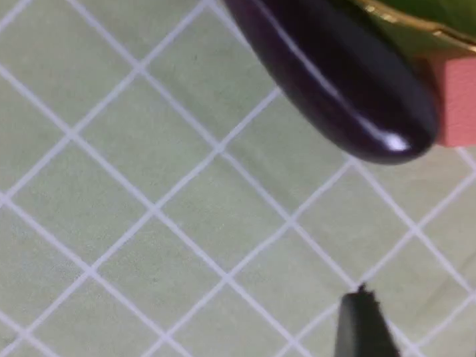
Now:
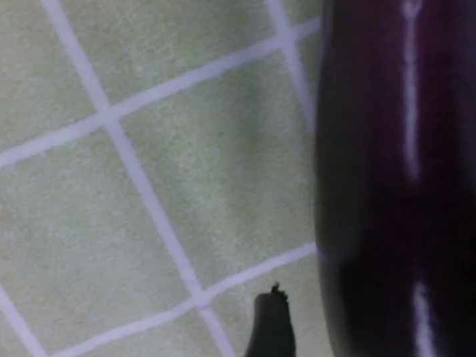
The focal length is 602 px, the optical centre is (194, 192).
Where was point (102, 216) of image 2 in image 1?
[160, 126]
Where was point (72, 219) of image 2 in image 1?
[146, 132]
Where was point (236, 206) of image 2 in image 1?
[225, 99]
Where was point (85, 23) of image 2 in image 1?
[120, 34]
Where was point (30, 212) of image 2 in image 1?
[125, 135]
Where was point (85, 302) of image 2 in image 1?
[167, 175]
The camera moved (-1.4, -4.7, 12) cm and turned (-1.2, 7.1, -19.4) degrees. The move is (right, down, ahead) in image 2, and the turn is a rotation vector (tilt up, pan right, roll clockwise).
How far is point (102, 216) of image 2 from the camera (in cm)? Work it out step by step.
Match in image 1: (160, 126)
Lens distortion: small
Without the rotation = (160, 126) rotated by (1.2, -7.1, 19.4) degrees = (112, 92)
Disparity in y = 92 - 216 = -124 px
Pixels from centre = 92 - 192 = -100 px
Depth = (focal length * move down - pixels from centre * move ahead) / disparity = (602 * (-4.7) - (-100) * 12) / (-124) = (-2829.4 - (-1200)) / (-124) = -1629.4 / (-124) = 13.1 cm
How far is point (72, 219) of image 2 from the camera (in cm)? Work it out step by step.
Match in image 1: (146, 132)
Lens distortion: small
Without the rotation = (146, 132) rotated by (1.2, -7.1, 19.4) degrees = (96, 93)
Disparity in y = 93 - 219 = -126 px
Pixels from centre = 93 - 192 = -99 px
Depth = (focal length * move down - pixels from centre * move ahead) / disparity = (602 * (-4.7) - (-99) * 12) / (-126) = (-2829.4 - (-1188)) / (-126) = -1641.4 / (-126) = 13.0 cm
